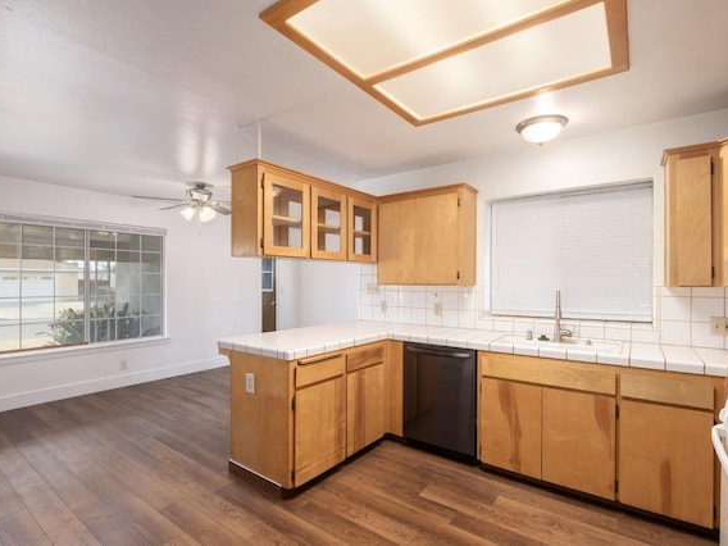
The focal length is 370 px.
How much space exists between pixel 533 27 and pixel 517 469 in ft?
8.12

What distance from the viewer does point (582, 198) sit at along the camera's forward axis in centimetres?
279

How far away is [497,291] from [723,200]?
5.18 ft

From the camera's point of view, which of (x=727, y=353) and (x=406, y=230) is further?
(x=406, y=230)

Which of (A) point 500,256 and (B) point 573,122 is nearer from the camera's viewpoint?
(B) point 573,122

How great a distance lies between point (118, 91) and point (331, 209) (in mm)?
1551

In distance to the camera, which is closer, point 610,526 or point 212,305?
point 610,526

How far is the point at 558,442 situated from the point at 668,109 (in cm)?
217

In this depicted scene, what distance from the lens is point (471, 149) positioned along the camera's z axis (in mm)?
2991

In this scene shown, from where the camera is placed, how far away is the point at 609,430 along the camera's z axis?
2092 millimetres

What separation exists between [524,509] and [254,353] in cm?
186

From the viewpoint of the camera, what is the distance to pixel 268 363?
2305mm

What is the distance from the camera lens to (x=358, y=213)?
10.9 ft

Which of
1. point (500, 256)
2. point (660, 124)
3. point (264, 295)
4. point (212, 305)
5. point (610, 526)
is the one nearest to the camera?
point (610, 526)

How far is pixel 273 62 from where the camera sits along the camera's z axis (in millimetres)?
1803

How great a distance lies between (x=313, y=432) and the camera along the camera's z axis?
2.36 meters

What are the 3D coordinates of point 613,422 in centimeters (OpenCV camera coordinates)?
(143, 85, 208)

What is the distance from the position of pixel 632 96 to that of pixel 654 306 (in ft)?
4.47

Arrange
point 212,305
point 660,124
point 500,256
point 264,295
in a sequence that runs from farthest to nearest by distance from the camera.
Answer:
point 264,295 > point 212,305 > point 500,256 > point 660,124

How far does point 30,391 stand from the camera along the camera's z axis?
4.01 metres

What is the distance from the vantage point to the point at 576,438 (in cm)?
219

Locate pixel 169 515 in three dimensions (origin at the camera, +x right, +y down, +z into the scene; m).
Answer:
(-1.09, 1.36, 2.12)

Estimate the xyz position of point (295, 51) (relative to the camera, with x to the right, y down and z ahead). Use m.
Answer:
(-0.31, -1.01, 1.71)
